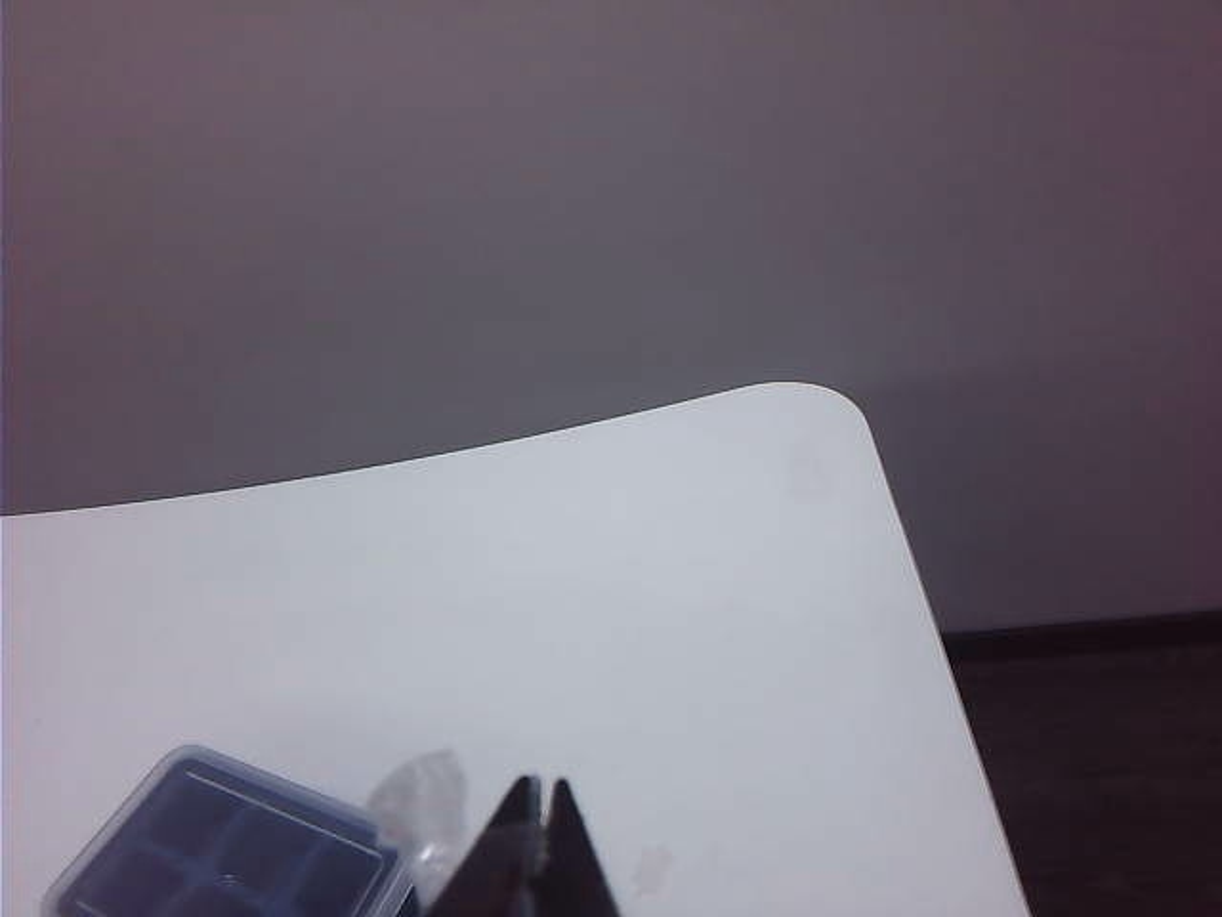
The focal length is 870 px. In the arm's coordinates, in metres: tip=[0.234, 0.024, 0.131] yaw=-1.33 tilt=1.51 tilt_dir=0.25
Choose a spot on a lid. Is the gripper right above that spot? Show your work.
Lid: at (392, 885)
Where the gripper would land: below the image
Gap right in the image ≈ -0.096 m
Gap up in the image ≈ 0.082 m
Image right, in the arm's axes = (cos(yaw), sin(yaw)) = (cos(-1.33), sin(-1.33)) = (0.238, -0.971)
Image up, in the arm's axes = (-sin(yaw), cos(yaw)) = (0.971, 0.238)
Move = gap right * image right + gap up * image up = -0.096 * (0.238, -0.971) + 0.082 * (0.971, 0.238) = (0.057, 0.113) m
Target = tip + move = (0.234, 0.024) + (0.057, 0.113) = (0.291, 0.137) m
Distance to move = sqrt(0.057^2 + 0.113^2) = 0.127 m
Lined up (within 0.02 m)? 0.127 >= 0.02, so no
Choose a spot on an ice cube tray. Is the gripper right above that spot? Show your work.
Ice cube tray: at (231, 862)
Where the gripper would land: below the image
Gap right in the image ≈ -0.153 m
Gap up in the image ≈ 0.094 m
Image right, in the arm's axes = (cos(yaw), sin(yaw)) = (cos(-1.33), sin(-1.33)) = (0.238, -0.971)
Image up, in the arm's axes = (-sin(yaw), cos(yaw)) = (0.971, 0.238)
Move = gap right * image right + gap up * image up = -0.153 * (0.238, -0.971) + 0.094 * (0.971, 0.238) = (0.055, 0.171) m
Target = tip + move = (0.234, 0.024) + (0.055, 0.171) = (0.289, 0.195) m
Distance to move = sqrt(0.055^2 + 0.171^2) = 0.180 m
Lined up (within 0.02 m)? 0.180 >= 0.02, so no
